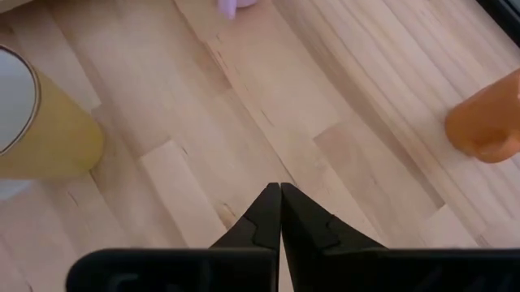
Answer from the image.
[request] To place a caption next to the light purple mug seen at x=228, y=11 inside the gap between the light purple mug seen at x=228, y=11 and the gripper, should it sit to the left or right of the light purple mug seen at x=228, y=11?
[reply] right
[request] Suppose the picture is mirrored left-to-right. Is the light purple mug seen at x=228, y=11 then to the right or left of the orange mug seen at x=483, y=120?
[reply] right
[request] Seen from the wrist camera, if the gripper carried a box over to the orange mug seen at x=483, y=120, which way would the gripper move, right or left?
[reply] right
